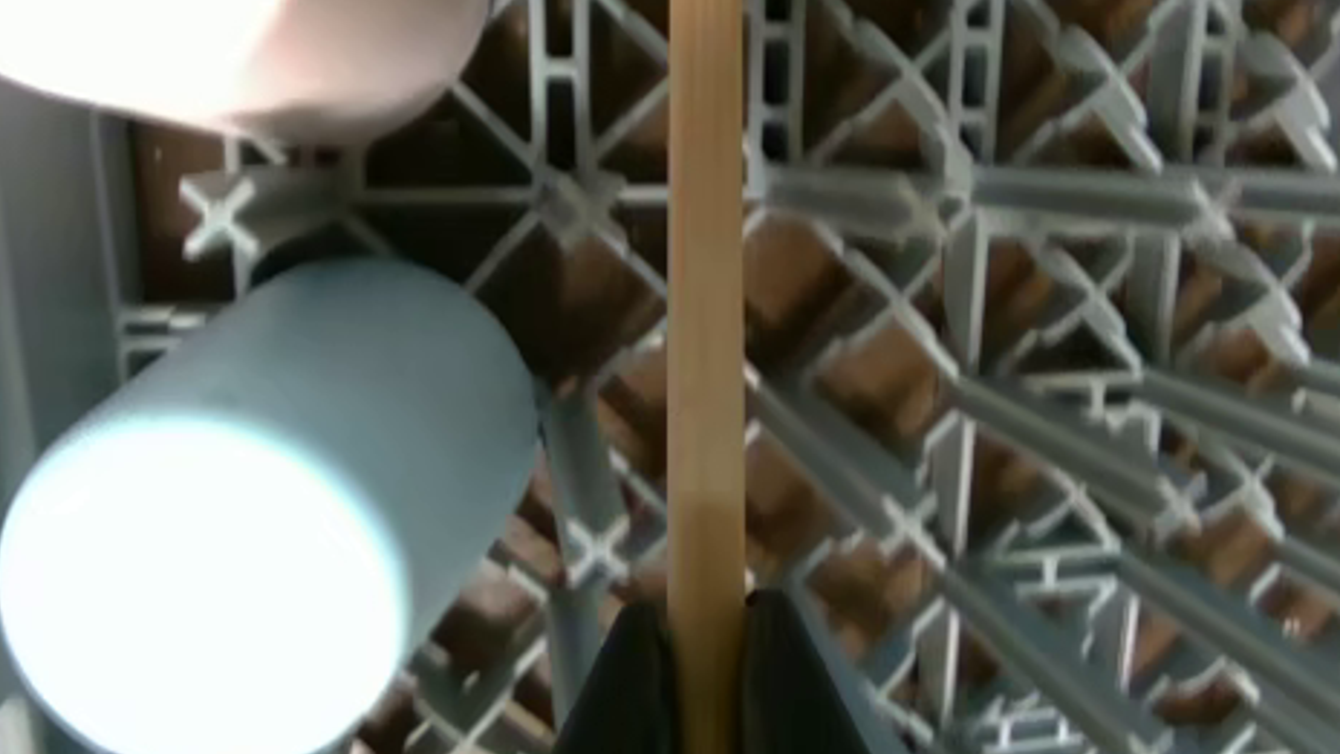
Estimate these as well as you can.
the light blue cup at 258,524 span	10.1 cm
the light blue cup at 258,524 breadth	5.5 cm
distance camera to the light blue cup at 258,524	12.4 cm
